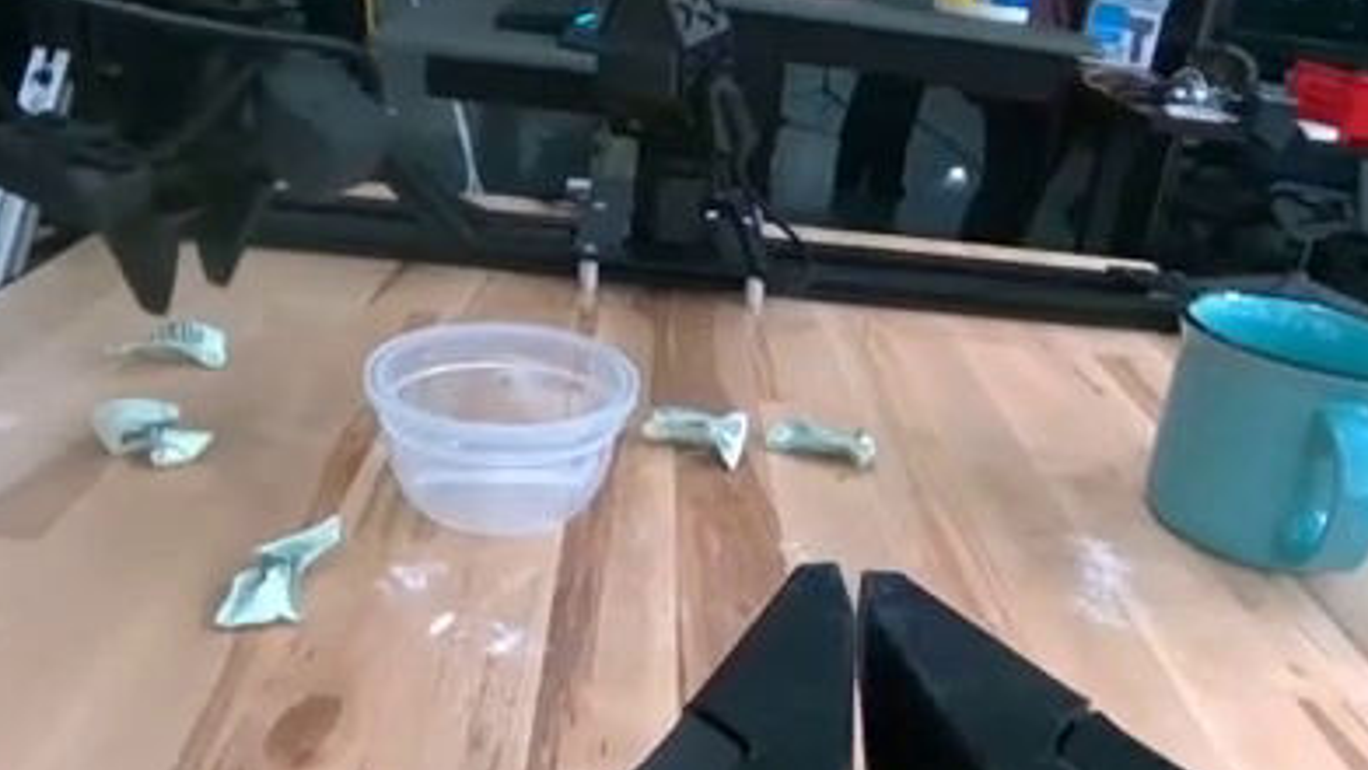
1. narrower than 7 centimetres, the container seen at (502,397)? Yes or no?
No.
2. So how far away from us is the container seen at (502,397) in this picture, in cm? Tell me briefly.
Around 50.6 centimetres.
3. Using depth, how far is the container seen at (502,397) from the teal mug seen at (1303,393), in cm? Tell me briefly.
33.5 centimetres
